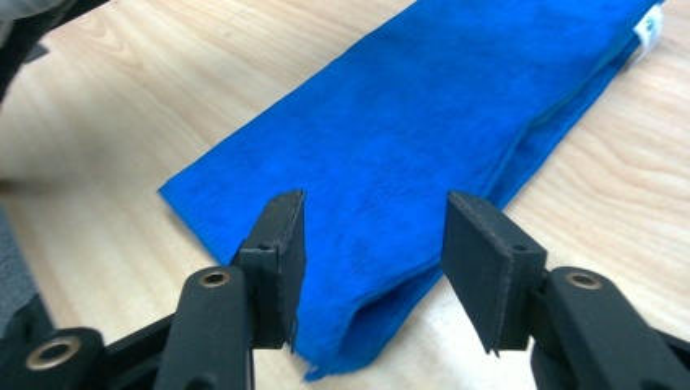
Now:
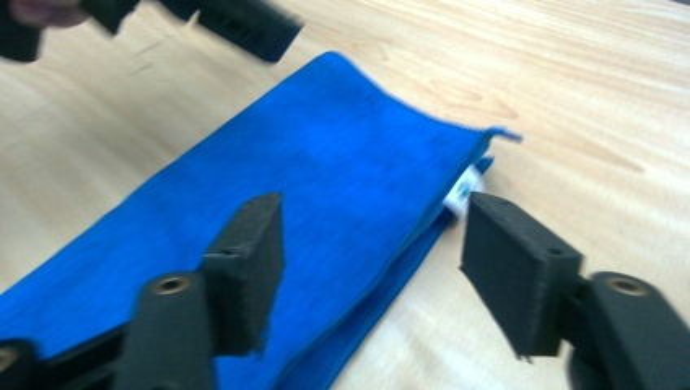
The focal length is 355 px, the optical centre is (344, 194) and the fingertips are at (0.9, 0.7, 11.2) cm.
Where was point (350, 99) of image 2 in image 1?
out of view
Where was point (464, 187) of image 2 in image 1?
[651, 21]
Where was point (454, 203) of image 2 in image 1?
[642, 34]
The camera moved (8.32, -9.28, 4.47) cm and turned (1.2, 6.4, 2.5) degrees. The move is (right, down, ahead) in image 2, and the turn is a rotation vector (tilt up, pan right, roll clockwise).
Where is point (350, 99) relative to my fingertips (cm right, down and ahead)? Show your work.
In image 1: out of view, so can't triangulate
Depth by eye ≈ 23.0 cm
Right of the camera = (x − centre x) × depth ÷ focal length = (350 − 344) × 23.0 ÷ 355 = 0.4 cm
Down from the camera = (y − centre y) × depth ÷ focal length = (99 − 194) × 23.0 ÷ 355 = -6.2 cm
From the fingertips = (right, down, depth) − fingertips = (0.4, -6.2, 23.0) − (0.9, 0.7, 11.2) = (-0.5, -6.9, 11.8) cm
Between the fingers? no
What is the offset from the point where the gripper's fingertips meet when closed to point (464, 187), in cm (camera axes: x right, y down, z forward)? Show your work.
In image 1: (651, 21)
Lens distortion: small
Corrected for the turn = (651, 21) rotated by (-1.2, -6.4, -2.5) degrees = (578, 33)
Shift in y = 33 − 187 = -154 px
Pixels from centre = 33 − 194 = -161 px
Depth = (focal length × move down − pixels from centre × move ahead) ÷ shift = (355 × (-9.28) − (-161) × 4.47) ÷ (-154) = (-3294.4 − (-719.67)) ÷ (-154) = -2574.73 ÷ (-154) = 16.7 cm
Right of the camera = (x − centre x) × depth ÷ focal length = (464 − 344) × 16.7 ÷ 355 = 5.6 cm
Down from the camera = (y − centre y) × depth ÷ focal length = (187 − 194) × 16.7 ÷ 355 = -0.3 cm
From the fingertips = (right, down, depth) − fingertips = (5.6, -0.3, 16.7) − (0.9, 0.7, 11.2) = (4.7, -1.0, 5.5) cm
Between the fingers? no
